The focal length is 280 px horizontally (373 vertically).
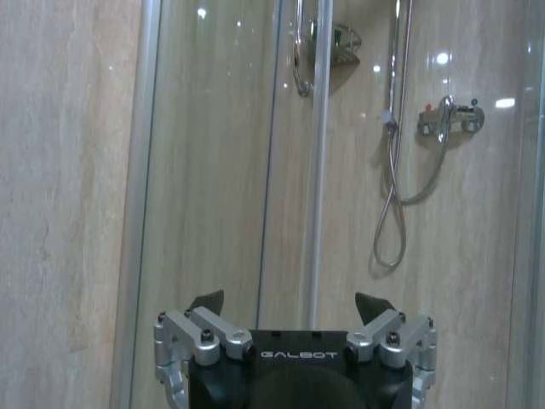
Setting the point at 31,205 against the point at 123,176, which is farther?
the point at 123,176

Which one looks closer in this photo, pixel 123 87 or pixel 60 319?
pixel 60 319

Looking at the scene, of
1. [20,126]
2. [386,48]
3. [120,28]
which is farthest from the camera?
[386,48]

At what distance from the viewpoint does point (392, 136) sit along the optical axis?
1141 mm

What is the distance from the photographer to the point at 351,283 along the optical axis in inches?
46.15

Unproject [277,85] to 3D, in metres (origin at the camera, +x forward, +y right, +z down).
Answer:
(1.135, 0.002, -0.375)

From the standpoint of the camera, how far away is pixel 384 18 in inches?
48.01

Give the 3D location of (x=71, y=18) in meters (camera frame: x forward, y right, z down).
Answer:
(0.551, -0.413, -0.285)

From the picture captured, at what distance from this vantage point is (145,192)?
65.1cm

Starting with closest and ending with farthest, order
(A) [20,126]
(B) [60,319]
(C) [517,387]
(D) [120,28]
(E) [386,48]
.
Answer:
1. (A) [20,126]
2. (B) [60,319]
3. (D) [120,28]
4. (C) [517,387]
5. (E) [386,48]

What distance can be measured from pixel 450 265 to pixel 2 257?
1236 mm

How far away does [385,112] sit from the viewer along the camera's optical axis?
3.511ft

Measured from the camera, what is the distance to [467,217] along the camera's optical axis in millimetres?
992

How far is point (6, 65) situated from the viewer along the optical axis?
18.94 inches

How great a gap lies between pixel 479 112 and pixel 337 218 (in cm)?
59.3

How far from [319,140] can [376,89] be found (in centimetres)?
89.8

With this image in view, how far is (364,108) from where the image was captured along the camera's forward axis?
1.228 metres

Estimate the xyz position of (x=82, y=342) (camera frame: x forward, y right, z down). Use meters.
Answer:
(0.593, -0.421, 0.218)

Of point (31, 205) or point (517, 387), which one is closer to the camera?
point (31, 205)

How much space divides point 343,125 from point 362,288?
1.804ft

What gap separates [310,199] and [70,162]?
49.4cm

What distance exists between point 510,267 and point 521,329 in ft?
0.481

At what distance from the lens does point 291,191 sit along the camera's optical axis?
4.067 ft
